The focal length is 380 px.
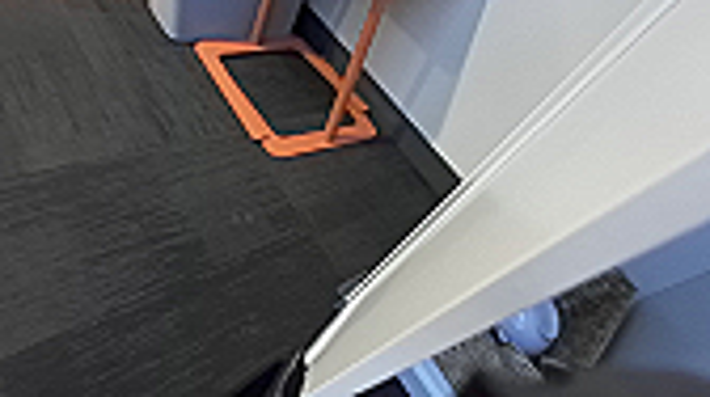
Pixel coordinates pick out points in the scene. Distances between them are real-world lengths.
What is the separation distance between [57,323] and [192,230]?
0.917 feet

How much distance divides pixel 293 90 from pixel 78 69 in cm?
55.9

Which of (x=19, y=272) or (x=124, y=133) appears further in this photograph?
(x=124, y=133)

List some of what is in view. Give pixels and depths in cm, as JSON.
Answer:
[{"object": "orange stand", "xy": [285, 95], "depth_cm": 116.8}]

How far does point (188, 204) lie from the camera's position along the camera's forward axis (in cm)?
84.3

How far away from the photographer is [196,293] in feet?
2.460

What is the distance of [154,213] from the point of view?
2.636 ft

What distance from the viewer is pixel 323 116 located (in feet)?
3.868

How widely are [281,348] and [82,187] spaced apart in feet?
1.708

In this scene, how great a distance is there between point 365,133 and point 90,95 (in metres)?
0.732

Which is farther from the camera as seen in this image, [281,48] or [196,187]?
[281,48]

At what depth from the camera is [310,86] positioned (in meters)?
1.236

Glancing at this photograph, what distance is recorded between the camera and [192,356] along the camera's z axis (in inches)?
27.09

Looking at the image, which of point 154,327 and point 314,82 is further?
point 314,82

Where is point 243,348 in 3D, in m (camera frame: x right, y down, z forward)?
(-0.206, 0.268, 0.732)

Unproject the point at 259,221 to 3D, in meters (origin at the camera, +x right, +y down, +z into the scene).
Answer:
(-0.211, 0.029, 0.892)

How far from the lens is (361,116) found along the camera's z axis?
1241 millimetres

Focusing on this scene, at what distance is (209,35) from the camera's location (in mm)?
1158
